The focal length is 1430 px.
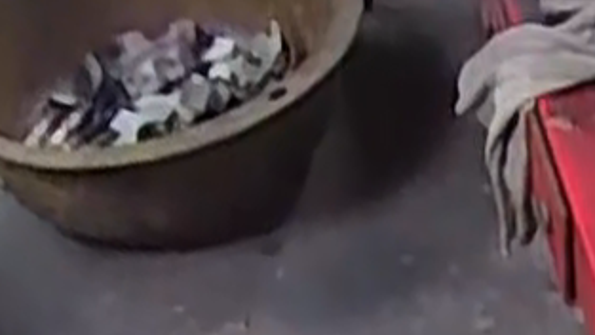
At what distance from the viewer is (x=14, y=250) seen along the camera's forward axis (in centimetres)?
112.4

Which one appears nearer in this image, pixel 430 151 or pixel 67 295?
pixel 67 295

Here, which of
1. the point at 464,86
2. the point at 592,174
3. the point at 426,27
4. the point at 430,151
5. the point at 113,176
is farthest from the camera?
the point at 426,27

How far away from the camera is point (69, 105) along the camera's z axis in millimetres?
1196

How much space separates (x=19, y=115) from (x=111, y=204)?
18.8 centimetres

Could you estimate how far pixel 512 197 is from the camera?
927 millimetres

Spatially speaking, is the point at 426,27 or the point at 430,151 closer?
the point at 430,151

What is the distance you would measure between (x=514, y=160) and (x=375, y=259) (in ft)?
0.647

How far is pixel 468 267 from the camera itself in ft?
3.417

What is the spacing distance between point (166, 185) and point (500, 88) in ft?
0.880

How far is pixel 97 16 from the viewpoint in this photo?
122.2 cm

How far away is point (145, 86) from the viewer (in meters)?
1.188

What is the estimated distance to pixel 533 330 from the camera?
37.71 inches

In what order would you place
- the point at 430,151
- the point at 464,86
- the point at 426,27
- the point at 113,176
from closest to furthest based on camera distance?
the point at 464,86
the point at 113,176
the point at 430,151
the point at 426,27

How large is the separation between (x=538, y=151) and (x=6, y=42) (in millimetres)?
512

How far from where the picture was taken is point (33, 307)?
1076 mm

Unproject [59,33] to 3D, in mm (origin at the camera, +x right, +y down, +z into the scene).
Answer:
(-201, -114, 1223)

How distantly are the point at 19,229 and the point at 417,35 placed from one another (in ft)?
1.459

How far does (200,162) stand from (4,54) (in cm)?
25.3

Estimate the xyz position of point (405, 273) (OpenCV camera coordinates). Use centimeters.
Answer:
(7.9, 7.6, 103.8)

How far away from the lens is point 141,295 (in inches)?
41.59

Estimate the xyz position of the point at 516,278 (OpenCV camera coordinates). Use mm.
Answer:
(155, 79, 1014)
